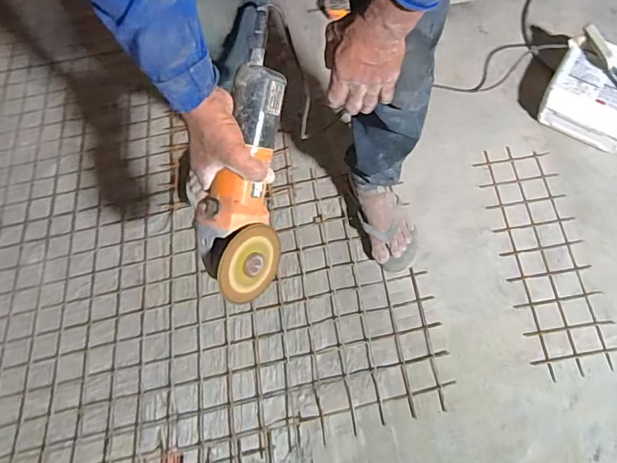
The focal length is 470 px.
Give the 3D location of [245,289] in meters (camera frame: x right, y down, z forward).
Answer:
(-0.068, 0.065, 0.584)

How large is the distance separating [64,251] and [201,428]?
50.9 cm

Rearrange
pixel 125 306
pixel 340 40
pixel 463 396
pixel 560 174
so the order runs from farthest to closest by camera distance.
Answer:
pixel 125 306 > pixel 560 174 > pixel 463 396 > pixel 340 40

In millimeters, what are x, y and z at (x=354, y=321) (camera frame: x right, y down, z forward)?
(101, 177, 963)

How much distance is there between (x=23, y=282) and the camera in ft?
3.77

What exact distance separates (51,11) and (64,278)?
850mm

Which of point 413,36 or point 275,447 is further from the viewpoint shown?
point 275,447

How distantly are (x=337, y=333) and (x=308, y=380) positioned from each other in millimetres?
100

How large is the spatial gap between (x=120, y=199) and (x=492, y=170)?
2.862 feet

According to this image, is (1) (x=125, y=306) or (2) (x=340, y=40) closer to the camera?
(2) (x=340, y=40)

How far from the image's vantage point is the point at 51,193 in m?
1.25

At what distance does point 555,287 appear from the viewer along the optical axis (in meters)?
0.90

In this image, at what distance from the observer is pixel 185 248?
1115 mm

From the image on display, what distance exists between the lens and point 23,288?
1.14 metres

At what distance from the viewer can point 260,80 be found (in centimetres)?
54.5

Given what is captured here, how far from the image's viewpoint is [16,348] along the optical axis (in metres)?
1.10

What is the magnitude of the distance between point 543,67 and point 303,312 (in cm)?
83.6

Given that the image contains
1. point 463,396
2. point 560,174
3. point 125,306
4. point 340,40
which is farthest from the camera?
point 125,306

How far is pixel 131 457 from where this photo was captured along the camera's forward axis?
0.97m

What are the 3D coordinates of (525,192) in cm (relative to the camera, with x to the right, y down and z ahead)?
(49.2, -8.8, 98.5)

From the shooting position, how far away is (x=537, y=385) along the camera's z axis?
839mm

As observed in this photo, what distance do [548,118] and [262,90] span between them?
763 mm

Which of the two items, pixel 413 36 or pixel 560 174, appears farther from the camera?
pixel 560 174
